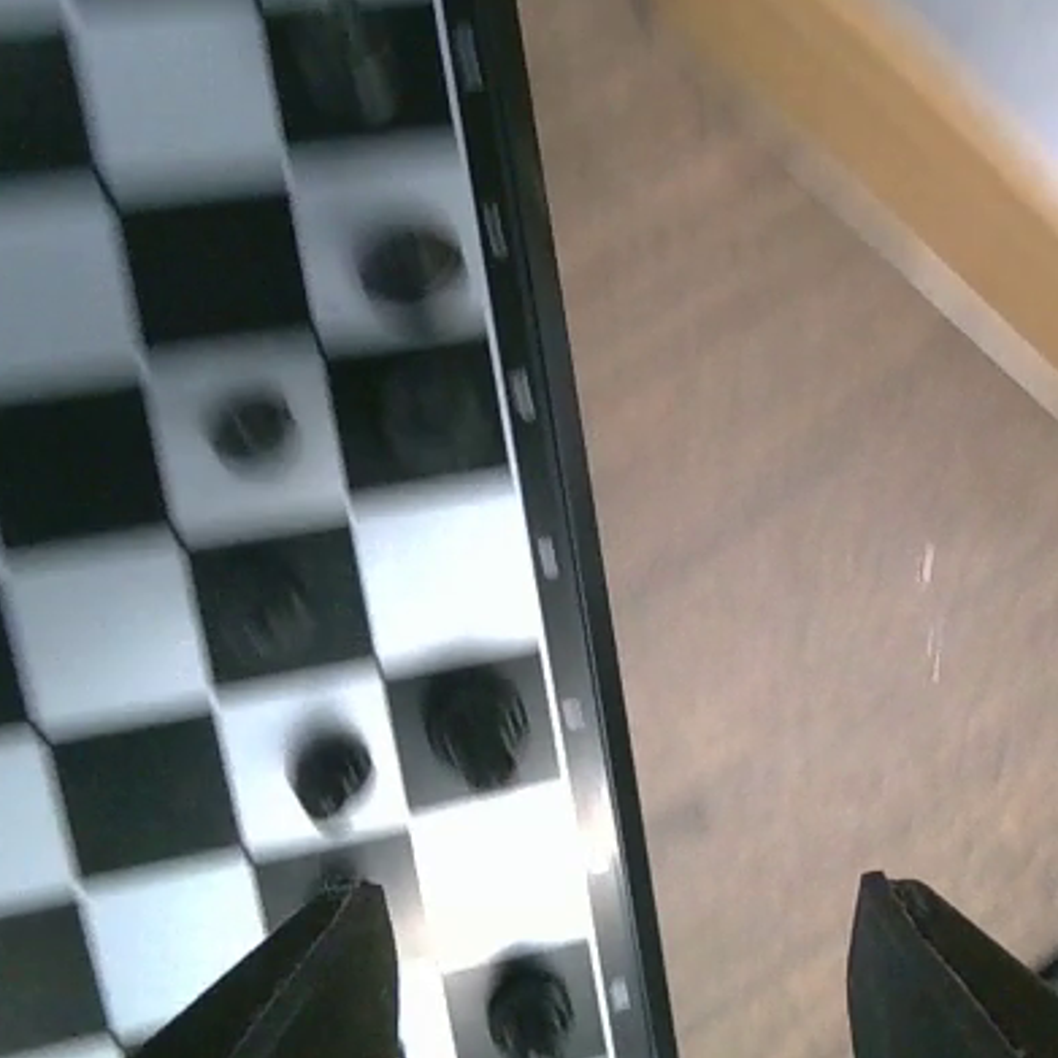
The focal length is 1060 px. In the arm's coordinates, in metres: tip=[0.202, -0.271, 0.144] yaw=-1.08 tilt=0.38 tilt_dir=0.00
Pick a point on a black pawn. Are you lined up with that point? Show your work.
Black pawn: at (474, 710)
Going straight down, the gripper lands at: (514, 676)
Offset right in the picture ≈ -0.009 m
Offset up in the picture ≈ -0.006 m
Picture right, in the arm's axes = (cos(yaw), sin(yaw)) = (cos(-1.08), sin(-1.08)) = (0.471, -0.882)
Picture up, in the arm's axes = (-sin(yaw), cos(yaw)) = (0.882, 0.471)
Move = offset right × picture right + offset up × picture up = -0.009 × (0.471, -0.882) + (-0.006) × (0.882, 0.471) = (-0.010, 0.005) m
Goal = tip + move = (0.202, -0.271) + (-0.010, 0.005) = (0.192, -0.266) m
Length of the move = √((-0.010)² + 0.005²) = 0.011 m
Lined up (within 0.02 m)? 0.011 < 0.02, so yes
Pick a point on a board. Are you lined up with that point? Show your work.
Board: at (171, 575)
Going straight down, the gripper lands at: (514, 676)
Offset right in the picture ≈ -0.064 m
Offset up in the picture ≈ 0.023 m
Picture right, in the arm's axes = (cos(yaw), sin(yaw)) = (cos(-1.08), sin(-1.08)) = (0.471, -0.882)
Picture up, in the arm's axes = (-sin(yaw), cos(yaw)) = (0.882, 0.471)
Move = offset right × picture right + offset up × picture up = -0.064 × (0.471, -0.882) + 0.023 × (0.882, 0.471) = (-0.010, 0.067) m
Goal = tip + move = (0.202, -0.271) + (-0.010, 0.067) = (0.192, -0.204) m
Length of the move = √((-0.010)² + 0.067²) = 0.068 m
Lined up (within 0.02 m)? 0.068 ≥ 0.02, so no
